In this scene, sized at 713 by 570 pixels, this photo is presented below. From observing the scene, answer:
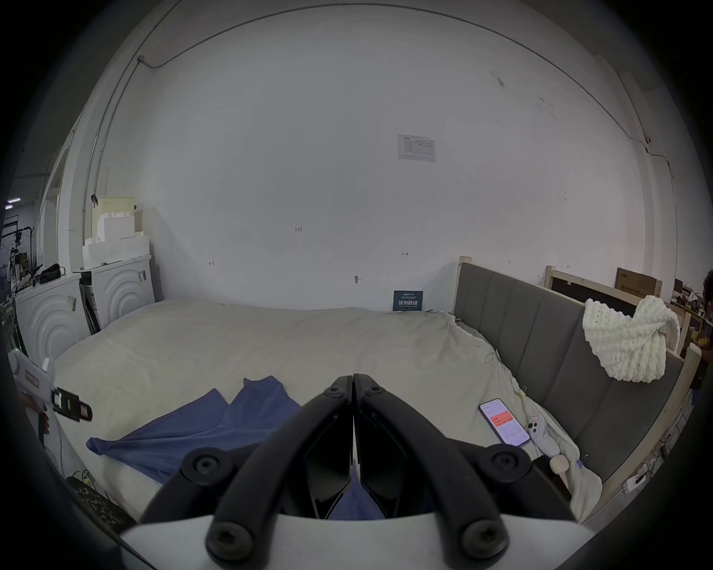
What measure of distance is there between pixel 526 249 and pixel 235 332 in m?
1.80

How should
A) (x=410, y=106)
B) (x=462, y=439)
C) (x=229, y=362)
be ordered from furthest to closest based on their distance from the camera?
(x=410, y=106) > (x=229, y=362) > (x=462, y=439)

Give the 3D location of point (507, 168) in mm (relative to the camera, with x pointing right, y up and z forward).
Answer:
(995, 775, 1015)

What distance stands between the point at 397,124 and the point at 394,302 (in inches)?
42.28

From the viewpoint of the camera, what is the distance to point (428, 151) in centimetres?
102.7

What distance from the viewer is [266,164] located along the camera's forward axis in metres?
1.06

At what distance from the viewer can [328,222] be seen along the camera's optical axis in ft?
3.73

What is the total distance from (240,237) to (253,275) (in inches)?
9.83

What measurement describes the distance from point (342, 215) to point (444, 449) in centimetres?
117.3

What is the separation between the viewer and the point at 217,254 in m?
1.19

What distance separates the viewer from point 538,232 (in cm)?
110.4

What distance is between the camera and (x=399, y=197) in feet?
3.61

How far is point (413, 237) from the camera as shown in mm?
1150

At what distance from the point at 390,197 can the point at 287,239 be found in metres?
0.63

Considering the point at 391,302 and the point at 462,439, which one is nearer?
the point at 462,439

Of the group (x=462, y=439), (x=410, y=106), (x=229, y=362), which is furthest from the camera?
(x=410, y=106)

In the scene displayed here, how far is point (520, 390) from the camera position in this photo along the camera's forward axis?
1.431ft

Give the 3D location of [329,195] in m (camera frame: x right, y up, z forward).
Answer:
(-0.151, 0.504, 1.103)

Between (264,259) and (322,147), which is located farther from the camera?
(264,259)

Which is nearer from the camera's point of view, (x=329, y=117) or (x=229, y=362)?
(x=229, y=362)

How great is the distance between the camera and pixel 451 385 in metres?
0.54

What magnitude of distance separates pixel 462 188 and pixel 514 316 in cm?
84.6

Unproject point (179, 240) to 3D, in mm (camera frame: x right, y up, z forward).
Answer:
(-1300, 330, 1164)
